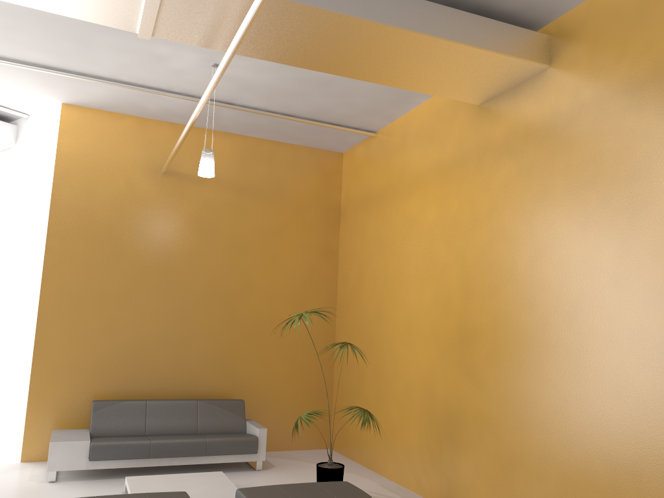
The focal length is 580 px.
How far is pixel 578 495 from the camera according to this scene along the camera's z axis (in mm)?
4320

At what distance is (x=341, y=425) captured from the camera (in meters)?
8.18

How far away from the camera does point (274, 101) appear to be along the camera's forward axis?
23.4ft

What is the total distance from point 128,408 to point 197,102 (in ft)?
12.8

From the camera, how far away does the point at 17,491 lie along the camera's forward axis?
18.8 ft

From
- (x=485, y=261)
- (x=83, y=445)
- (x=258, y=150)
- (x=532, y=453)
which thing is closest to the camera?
(x=532, y=453)

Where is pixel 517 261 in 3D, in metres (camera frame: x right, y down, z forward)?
(1.67, 0.11, 5.17)

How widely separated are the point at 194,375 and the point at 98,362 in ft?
4.04

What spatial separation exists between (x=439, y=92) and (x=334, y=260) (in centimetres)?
375

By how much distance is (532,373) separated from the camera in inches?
192

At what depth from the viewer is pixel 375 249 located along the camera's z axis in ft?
25.4

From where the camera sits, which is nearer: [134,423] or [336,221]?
[134,423]

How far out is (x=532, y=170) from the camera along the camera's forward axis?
16.7ft

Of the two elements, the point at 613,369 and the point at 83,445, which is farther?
the point at 83,445

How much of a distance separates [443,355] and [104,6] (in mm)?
4477

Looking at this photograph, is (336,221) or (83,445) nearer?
(83,445)

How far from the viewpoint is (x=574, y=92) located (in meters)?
4.74

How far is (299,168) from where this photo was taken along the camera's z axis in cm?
874

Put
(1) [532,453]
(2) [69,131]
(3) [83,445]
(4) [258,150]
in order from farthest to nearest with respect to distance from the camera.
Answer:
(4) [258,150], (2) [69,131], (3) [83,445], (1) [532,453]

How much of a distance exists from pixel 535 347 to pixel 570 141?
174cm

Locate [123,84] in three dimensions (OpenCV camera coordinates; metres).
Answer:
(-2.44, -1.93, 6.74)

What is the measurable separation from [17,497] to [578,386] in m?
5.24

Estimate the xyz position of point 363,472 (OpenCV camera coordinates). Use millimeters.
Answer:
(390, 2772, 7135)
